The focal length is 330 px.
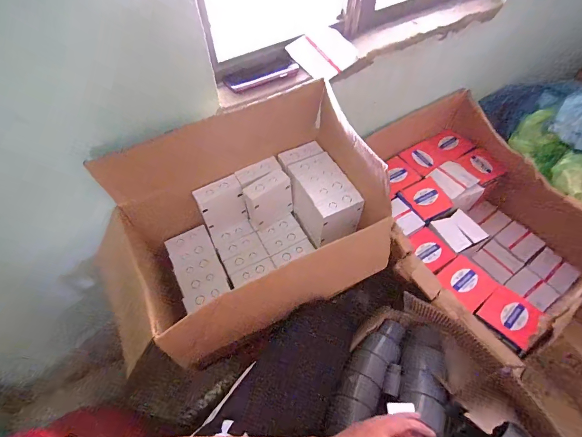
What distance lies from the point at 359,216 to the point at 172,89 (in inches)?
18.86

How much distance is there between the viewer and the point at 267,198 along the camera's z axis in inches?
29.64

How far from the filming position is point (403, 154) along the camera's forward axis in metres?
1.106

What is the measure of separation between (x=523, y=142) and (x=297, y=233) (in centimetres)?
78.5

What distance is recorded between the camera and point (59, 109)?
0.482m

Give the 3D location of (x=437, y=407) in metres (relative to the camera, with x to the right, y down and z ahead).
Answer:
(0.302, 0.389, 0.671)

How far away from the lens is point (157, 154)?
2.274ft

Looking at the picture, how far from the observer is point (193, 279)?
2.445 ft

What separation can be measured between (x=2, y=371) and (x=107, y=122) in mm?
457

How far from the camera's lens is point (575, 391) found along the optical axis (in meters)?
0.770

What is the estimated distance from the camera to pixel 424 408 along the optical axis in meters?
0.675

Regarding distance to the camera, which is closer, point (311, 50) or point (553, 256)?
point (311, 50)

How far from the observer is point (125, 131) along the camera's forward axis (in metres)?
0.625

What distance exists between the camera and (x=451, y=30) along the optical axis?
847 mm

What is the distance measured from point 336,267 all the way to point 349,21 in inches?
22.43

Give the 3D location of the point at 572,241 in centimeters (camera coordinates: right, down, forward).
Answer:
(86.3, 7.1, 100.2)

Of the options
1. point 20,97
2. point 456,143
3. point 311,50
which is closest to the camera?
point 20,97

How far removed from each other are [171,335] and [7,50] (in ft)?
1.400

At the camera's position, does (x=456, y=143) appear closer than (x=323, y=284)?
No

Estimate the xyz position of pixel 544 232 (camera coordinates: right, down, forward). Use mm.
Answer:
(824, 46, 1063)

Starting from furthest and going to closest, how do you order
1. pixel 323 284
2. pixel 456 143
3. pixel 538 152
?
pixel 456 143
pixel 538 152
pixel 323 284

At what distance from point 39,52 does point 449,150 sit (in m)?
1.142
